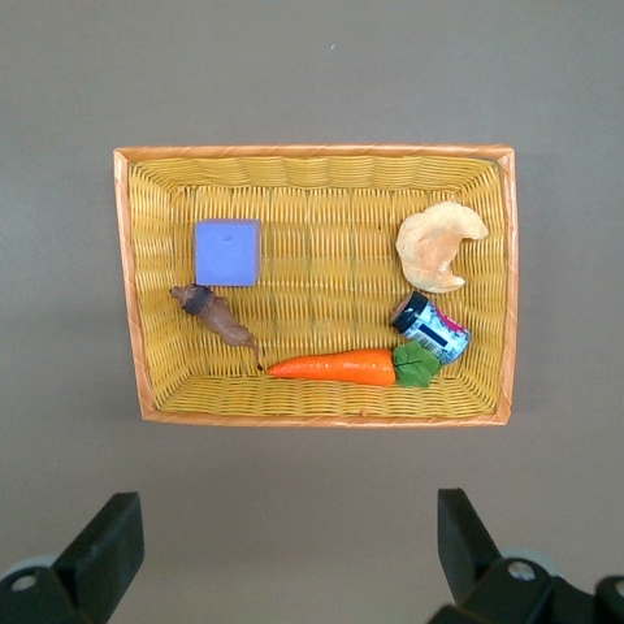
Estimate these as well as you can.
[request] In this image, is the basket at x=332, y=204 less than 0.2m from the tips of the fingers?
[reply] no
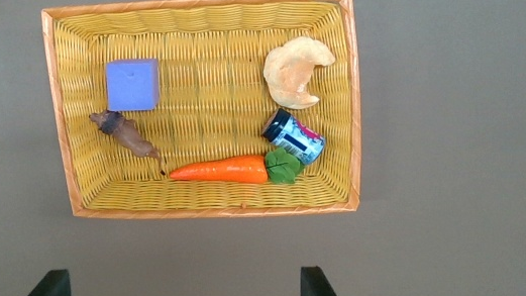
[request] In this image, is the basket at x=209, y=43 less than 0.2m from the tips of the fingers?
[reply] no
